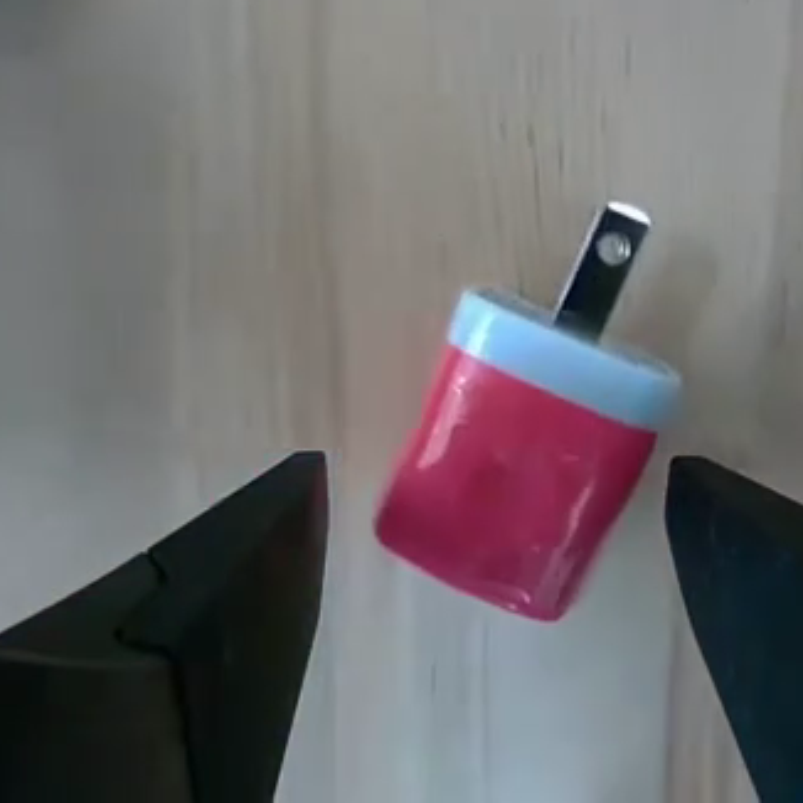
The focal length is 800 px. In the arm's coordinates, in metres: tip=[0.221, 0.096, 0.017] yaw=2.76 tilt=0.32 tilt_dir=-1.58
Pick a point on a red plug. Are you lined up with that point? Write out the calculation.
Red plug: at (513, 481)
Where the gripper would land: (500, 504)
Offset right in the picture: about 0.002 m
Offset up in the picture: about 0.006 m
Picture right, in the arm's axes = (cos(yaw), sin(yaw)) = (cos(2.76), sin(2.76)) = (-0.928, 0.372)
Picture up, in the arm's axes = (-sin(yaw), cos(yaw)) = (-0.372, -0.928)
Move = offset right * picture right + offset up * picture up = 0.002 * (-0.928, 0.372) + 0.006 * (-0.372, -0.928) = (-0.004, -0.005) m
Goal = tip + move = (0.221, 0.096) + (-0.004, -0.005) = (0.217, 0.091) m
Distance to move = sqrt((-0.004)^2 + (-0.005)^2) = 0.006 m
Lined up (within 0.02 m)? 0.006 < 0.02, so yes
